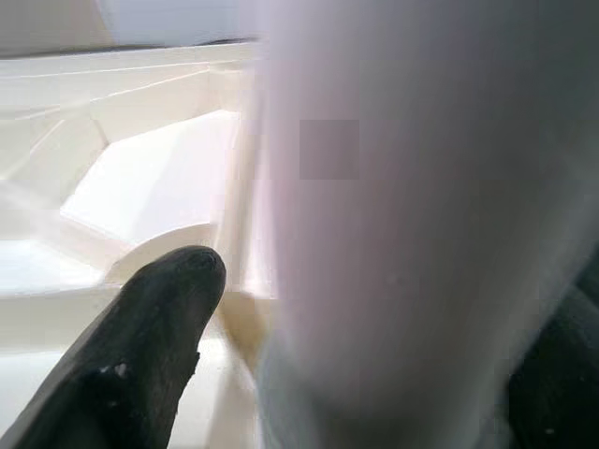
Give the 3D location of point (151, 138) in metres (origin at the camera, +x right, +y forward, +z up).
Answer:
(-0.120, 0.308, 0.066)

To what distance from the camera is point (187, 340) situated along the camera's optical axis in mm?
75

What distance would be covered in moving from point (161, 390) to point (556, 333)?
0.070m

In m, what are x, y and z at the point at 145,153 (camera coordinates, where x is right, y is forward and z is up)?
(-0.118, 0.290, 0.051)

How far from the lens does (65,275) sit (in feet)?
0.594

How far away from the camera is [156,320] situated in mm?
67

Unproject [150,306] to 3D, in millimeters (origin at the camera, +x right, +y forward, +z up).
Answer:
(-27, 69, -16)

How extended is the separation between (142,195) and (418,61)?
212mm

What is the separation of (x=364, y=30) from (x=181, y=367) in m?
0.081

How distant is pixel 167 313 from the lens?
70mm

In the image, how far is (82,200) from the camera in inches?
9.37

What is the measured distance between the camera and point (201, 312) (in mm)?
84

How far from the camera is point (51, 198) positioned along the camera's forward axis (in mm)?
239

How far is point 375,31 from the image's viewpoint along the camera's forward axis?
8.1 centimetres

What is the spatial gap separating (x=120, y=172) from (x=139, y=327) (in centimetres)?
23.4

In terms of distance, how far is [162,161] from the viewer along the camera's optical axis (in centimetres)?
27.9

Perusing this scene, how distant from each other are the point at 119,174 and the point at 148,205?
0.181ft
